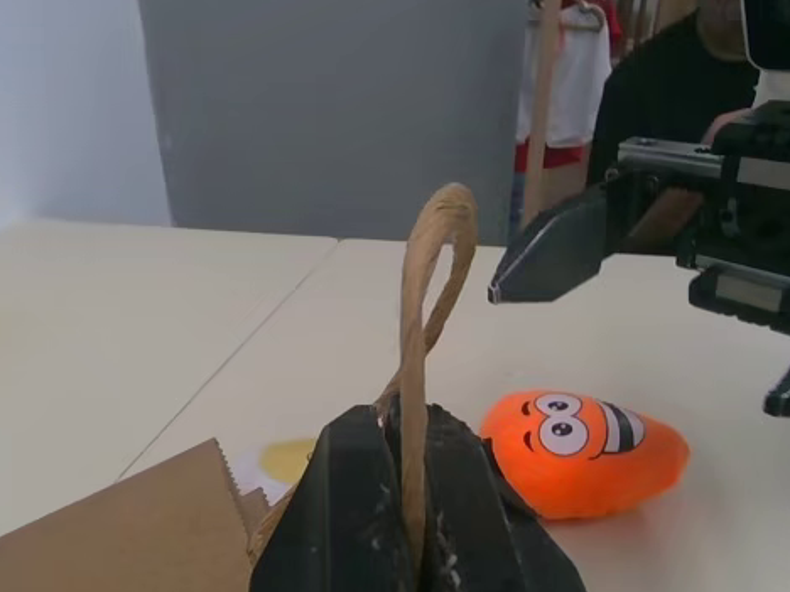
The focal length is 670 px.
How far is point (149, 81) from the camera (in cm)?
93.4
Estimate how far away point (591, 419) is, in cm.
29.5
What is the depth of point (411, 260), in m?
0.080
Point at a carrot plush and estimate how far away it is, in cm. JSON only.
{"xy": [584, 452], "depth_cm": 28.7}
